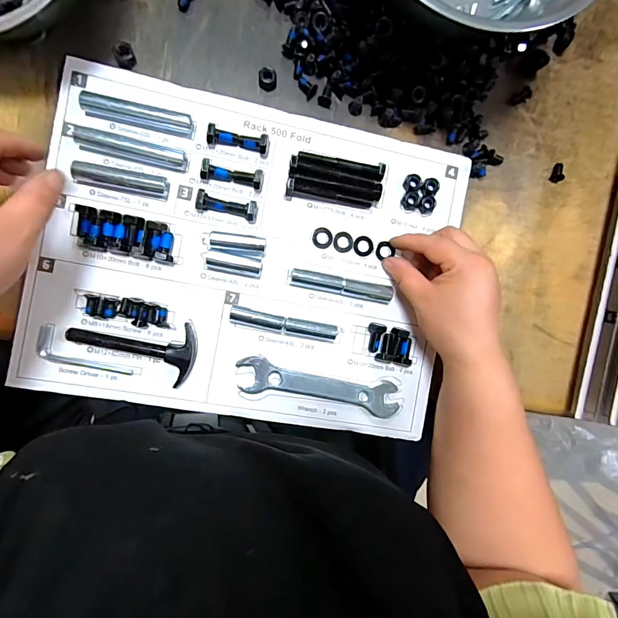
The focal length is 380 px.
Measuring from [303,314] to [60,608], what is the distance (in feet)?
0.837

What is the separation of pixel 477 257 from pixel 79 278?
0.331 meters

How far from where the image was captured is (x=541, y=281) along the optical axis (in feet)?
1.284

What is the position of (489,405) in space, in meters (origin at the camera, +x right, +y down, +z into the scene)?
(0.143, 0.077, 0.301)

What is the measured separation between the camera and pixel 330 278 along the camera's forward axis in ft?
1.121

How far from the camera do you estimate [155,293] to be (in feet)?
1.095

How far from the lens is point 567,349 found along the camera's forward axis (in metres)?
0.396

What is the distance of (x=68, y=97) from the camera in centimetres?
31.9

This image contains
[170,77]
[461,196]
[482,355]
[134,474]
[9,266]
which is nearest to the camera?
[134,474]

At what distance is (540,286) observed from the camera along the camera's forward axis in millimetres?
391

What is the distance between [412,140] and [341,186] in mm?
91

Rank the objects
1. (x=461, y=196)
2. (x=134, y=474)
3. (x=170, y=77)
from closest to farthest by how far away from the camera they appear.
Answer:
(x=134, y=474) → (x=170, y=77) → (x=461, y=196)

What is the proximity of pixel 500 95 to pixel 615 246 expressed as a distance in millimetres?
189

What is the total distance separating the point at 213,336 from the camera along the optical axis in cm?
34.2

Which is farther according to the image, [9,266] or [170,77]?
[170,77]

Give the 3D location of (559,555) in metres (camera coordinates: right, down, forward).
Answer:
(0.190, 0.187, 0.288)

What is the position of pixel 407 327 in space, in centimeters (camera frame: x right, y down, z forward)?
(9.5, 1.8, 36.4)

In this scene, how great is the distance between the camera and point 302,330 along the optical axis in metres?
0.341

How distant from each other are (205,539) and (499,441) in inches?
9.16

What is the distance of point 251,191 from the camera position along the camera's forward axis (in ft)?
1.125

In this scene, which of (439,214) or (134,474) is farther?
(439,214)

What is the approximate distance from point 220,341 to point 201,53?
0.841 ft

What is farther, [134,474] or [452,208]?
[452,208]
